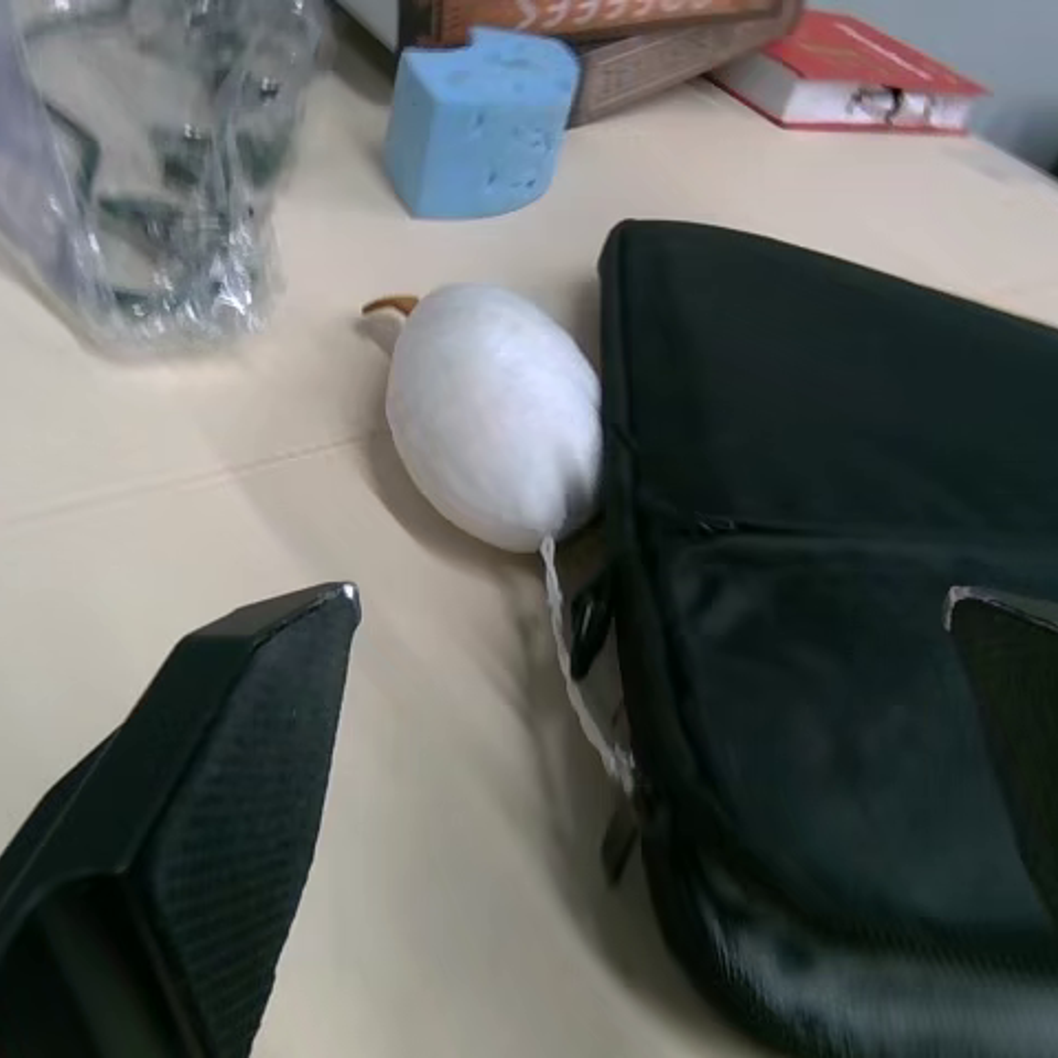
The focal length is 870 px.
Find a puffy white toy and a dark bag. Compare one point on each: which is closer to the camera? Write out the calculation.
Puffy white toy: at (494, 391), depth ≈ 22.1 cm
Dark bag: at (823, 688), depth ≈ 17.6 cm
Compare the depths: 17.6 < 22.1
Closer to the camera: dark bag
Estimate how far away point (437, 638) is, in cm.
20.9
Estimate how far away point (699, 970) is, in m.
0.142
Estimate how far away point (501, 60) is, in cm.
37.0
